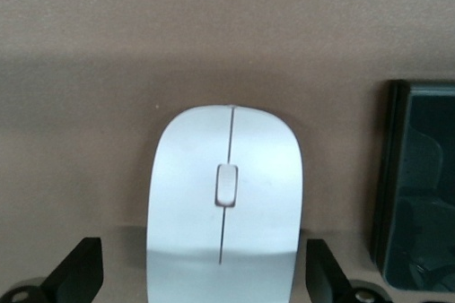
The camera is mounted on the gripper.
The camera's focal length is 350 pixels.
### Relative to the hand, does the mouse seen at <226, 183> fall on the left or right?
right

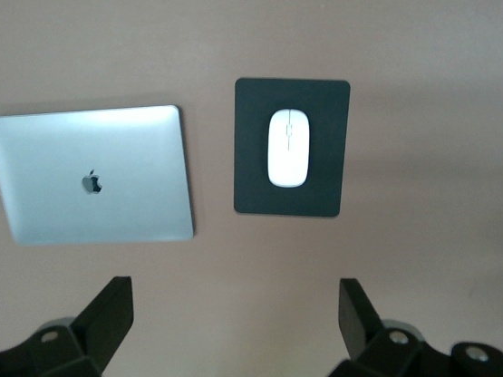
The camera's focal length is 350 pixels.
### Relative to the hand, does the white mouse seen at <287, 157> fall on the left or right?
right

